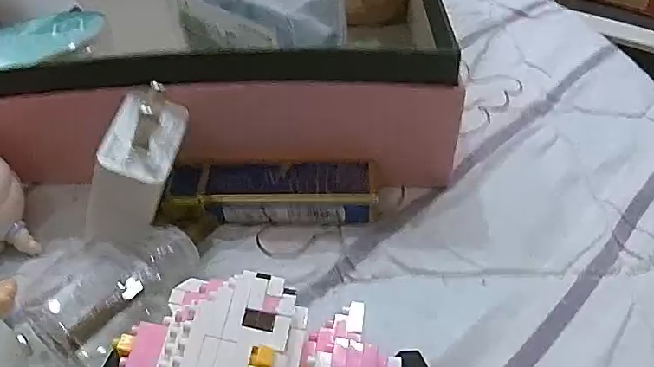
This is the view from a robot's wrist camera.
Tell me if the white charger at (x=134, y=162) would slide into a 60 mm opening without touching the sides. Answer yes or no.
yes
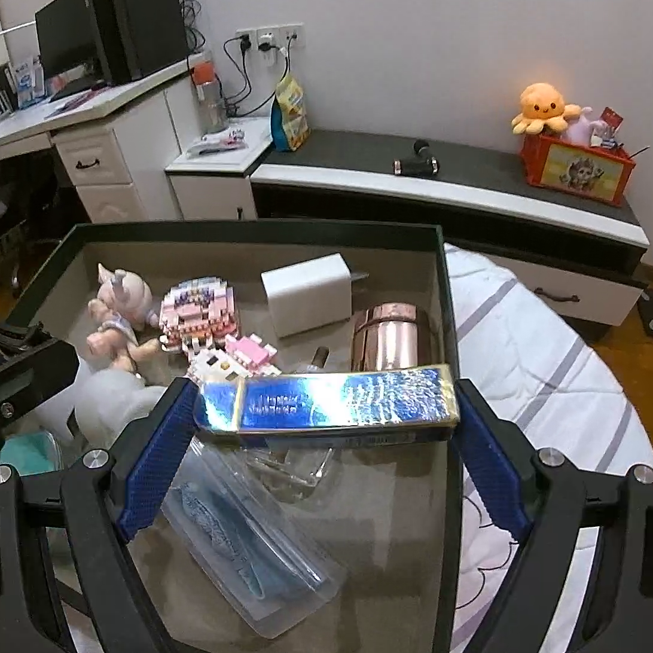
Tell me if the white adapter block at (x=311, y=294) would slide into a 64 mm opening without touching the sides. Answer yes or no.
yes
